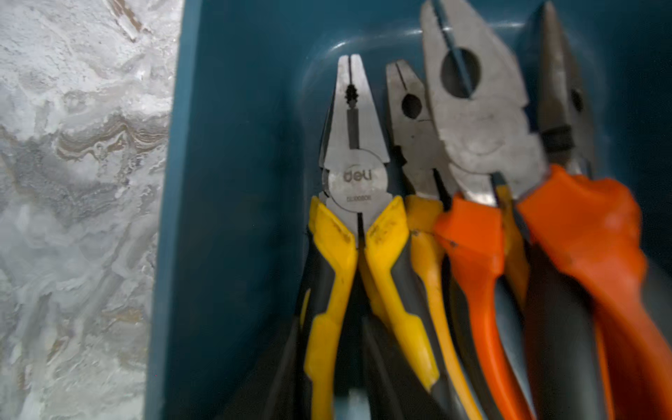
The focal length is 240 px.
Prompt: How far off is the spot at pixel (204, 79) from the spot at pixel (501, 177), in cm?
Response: 8.8 cm

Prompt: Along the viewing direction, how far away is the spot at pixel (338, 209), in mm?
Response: 81 mm

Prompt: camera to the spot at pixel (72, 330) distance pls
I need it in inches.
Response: 5.3 in

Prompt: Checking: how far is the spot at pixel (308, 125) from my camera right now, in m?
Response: 0.118 m

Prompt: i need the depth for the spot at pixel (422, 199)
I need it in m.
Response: 0.091 m

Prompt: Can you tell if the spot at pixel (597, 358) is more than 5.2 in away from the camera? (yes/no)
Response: no

